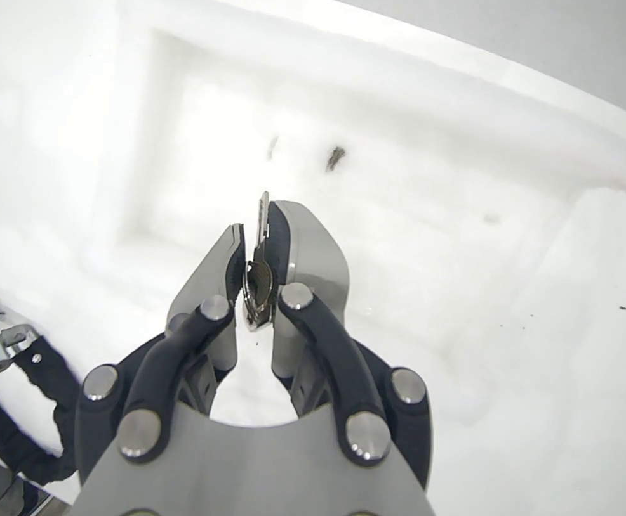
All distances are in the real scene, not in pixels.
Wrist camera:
How far do you reckon the point at x=386, y=354 is from the point at x=581, y=244? Roughly is fine. Answer: 5 inches
How far do you reckon the point at x=484, y=302 is from the point at x=187, y=358? Roughly is fine. Answer: 7 inches
How far do you reckon the point at x=141, y=120 is from the point at x=576, y=174? Roughly is fine. Answer: 8 inches
At what distance from the camera does the point at x=484, y=302 appear? Roughly is fine. Answer: 8 inches
Say which is nearer to the lens: the point at x=386, y=354 or the point at x=576, y=174. Answer: The point at x=576, y=174
What's nearer the camera in this picture, the point at x=279, y=158 or the point at x=187, y=358? Answer: The point at x=187, y=358
